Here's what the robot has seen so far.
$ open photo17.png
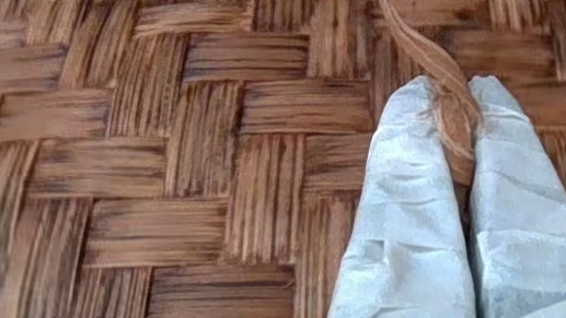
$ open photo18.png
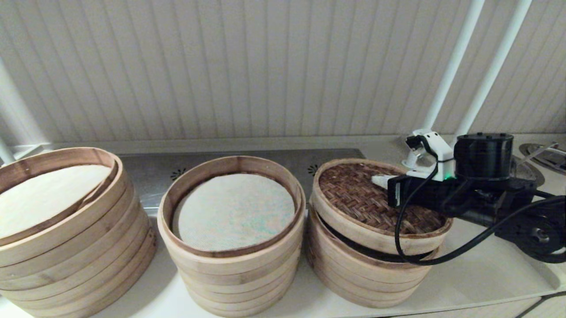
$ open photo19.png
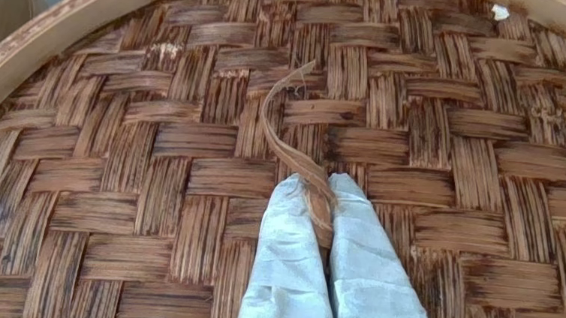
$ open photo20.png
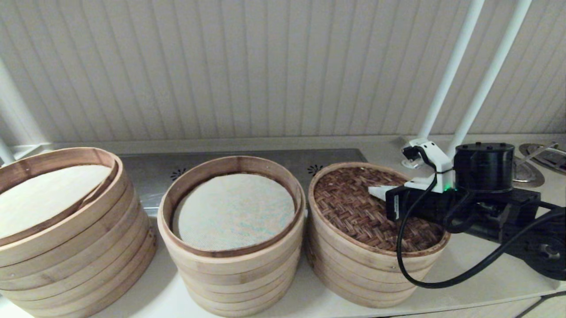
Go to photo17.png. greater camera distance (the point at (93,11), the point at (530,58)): The point at (93,11).
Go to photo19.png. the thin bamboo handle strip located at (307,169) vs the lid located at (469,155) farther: The lid.
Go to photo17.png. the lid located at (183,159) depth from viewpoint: 144 millimetres.
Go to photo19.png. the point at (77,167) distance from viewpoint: 155 millimetres.
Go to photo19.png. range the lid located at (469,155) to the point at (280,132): 60 millimetres.
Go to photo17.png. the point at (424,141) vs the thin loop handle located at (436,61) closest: The point at (424,141).
